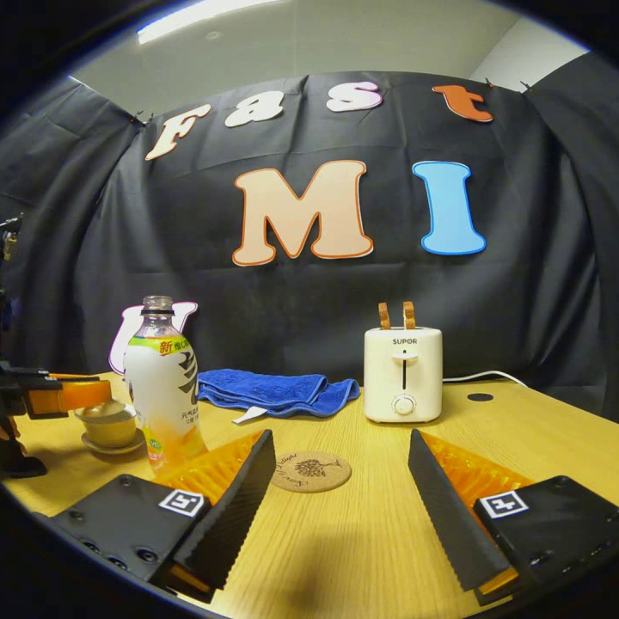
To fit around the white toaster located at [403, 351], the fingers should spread 5.0 inches.
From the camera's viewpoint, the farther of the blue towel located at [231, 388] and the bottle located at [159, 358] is the blue towel.
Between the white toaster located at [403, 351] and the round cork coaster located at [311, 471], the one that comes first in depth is the round cork coaster.
